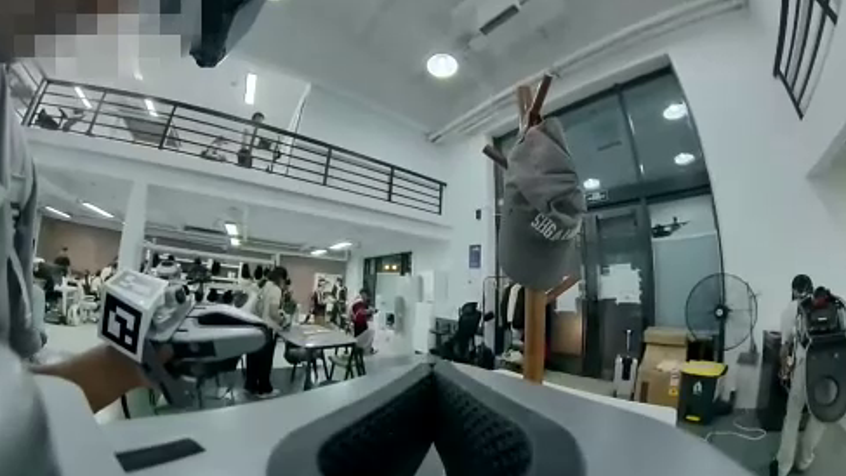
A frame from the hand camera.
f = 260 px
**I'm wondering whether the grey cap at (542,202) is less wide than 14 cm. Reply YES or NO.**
YES

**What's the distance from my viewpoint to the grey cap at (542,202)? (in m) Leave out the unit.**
0.317

